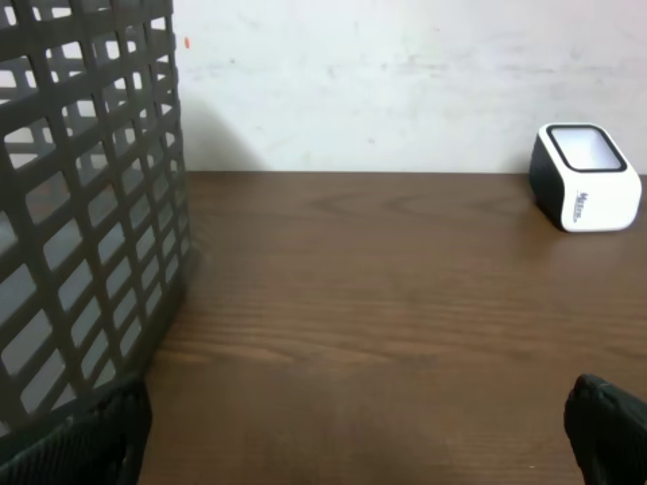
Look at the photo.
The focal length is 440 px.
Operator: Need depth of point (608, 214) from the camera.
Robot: about 0.442 m
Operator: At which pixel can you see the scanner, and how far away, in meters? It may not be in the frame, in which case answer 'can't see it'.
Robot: (585, 179), 0.429 m
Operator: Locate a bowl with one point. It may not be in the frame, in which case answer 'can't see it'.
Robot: can't see it
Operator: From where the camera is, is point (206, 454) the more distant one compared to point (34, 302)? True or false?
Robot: true
